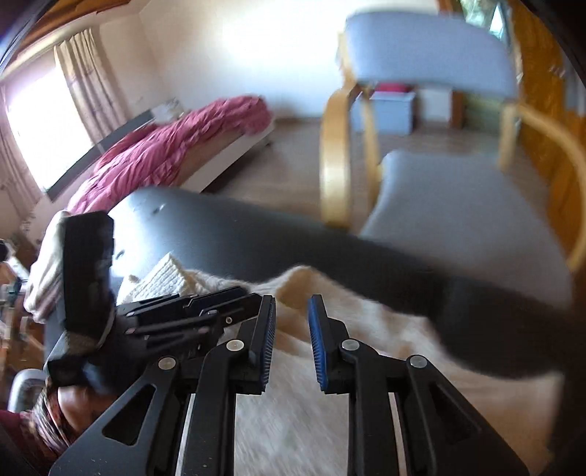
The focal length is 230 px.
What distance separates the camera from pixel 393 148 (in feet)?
4.57

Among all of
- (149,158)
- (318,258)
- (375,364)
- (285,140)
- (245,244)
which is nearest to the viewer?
(375,364)

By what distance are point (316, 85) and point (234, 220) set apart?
228.5cm

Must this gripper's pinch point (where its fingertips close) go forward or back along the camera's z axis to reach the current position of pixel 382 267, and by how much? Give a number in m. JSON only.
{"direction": "forward", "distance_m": 0.063}

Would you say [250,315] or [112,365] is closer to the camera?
[112,365]

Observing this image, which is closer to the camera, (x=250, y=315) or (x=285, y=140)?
(x=250, y=315)

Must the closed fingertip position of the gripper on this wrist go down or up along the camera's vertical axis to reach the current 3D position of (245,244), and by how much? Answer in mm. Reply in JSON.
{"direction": "up", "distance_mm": 38}

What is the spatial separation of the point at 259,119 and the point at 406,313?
1.87 meters

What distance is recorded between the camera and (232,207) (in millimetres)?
328

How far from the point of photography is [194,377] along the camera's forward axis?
0.06 meters

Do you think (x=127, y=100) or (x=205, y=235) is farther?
(x=127, y=100)

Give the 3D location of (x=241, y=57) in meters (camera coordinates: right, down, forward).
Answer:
(-0.564, -2.188, 1.910)

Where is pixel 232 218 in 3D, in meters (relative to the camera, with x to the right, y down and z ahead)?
(-0.080, -0.038, 0.309)

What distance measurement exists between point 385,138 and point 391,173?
140.2cm

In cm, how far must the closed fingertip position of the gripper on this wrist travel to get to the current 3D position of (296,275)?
4.8

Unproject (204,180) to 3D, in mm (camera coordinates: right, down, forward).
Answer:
(-548, -423, 1350)

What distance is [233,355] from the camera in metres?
0.07

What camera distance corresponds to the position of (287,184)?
1.36m

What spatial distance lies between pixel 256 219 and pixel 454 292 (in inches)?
9.54

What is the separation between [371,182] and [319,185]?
2.145ft

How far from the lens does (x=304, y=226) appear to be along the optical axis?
0.26 meters

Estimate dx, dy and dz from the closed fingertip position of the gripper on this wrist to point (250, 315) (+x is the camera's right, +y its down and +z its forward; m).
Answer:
(-0.029, 0.013, 0.026)

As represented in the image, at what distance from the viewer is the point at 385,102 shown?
1.39m

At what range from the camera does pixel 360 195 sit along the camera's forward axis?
112.9cm

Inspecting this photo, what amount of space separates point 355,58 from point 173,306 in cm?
59.9

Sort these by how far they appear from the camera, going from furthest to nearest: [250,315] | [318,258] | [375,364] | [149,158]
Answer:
[149,158] → [318,258] → [250,315] → [375,364]

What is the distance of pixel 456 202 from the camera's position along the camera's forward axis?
1.047 feet
